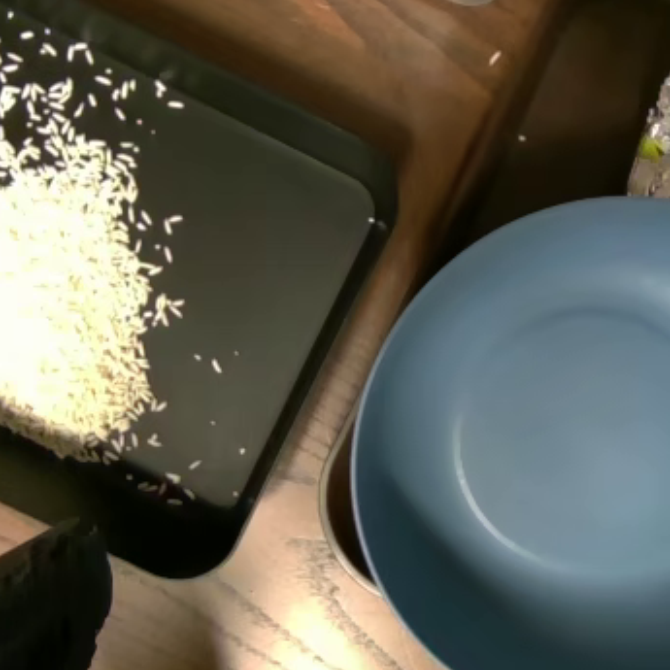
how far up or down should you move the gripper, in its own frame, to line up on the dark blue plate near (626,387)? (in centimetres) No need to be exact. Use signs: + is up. -7
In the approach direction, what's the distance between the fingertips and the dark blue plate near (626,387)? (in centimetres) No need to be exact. 17
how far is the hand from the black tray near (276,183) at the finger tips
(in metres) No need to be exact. 0.21
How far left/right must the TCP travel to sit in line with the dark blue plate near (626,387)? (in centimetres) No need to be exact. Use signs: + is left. -10
